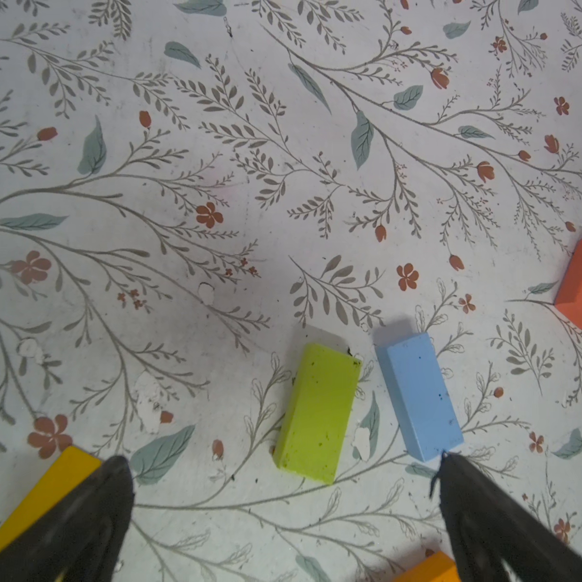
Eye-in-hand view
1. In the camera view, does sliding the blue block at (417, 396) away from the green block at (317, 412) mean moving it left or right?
Right
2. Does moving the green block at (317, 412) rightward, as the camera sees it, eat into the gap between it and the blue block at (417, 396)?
Yes
